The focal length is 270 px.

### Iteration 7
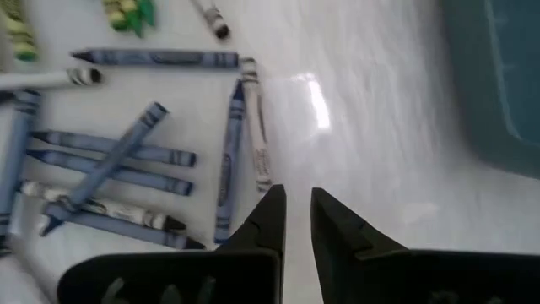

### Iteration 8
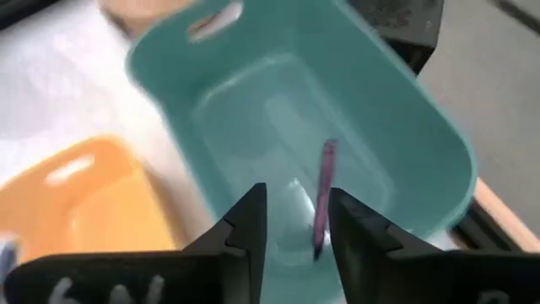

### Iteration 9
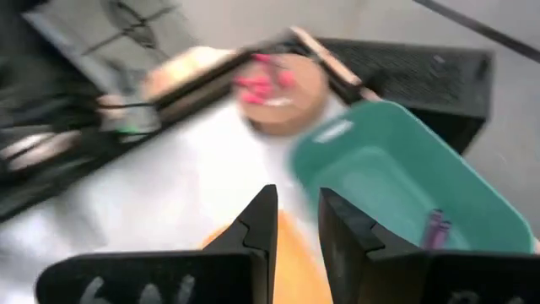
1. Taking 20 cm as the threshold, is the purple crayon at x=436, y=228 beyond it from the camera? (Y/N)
Y
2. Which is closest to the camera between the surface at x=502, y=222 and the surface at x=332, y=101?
surface at x=502, y=222
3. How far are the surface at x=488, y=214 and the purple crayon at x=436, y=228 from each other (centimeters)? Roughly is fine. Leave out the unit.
6
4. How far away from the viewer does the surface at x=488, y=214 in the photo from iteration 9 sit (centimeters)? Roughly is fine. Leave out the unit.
25
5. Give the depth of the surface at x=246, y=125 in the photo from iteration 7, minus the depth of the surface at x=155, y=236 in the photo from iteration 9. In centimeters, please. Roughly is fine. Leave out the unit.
-23
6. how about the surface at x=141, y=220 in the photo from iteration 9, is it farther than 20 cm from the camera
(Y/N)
Y
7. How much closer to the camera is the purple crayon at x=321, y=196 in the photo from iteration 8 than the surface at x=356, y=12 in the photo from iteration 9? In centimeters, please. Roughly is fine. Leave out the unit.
165
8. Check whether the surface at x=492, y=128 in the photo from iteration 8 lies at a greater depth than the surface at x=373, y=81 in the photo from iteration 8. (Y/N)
Y
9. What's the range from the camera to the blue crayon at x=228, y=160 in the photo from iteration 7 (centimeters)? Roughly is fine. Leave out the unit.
15
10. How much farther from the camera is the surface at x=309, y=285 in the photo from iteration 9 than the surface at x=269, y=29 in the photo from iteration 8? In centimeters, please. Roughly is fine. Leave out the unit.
7
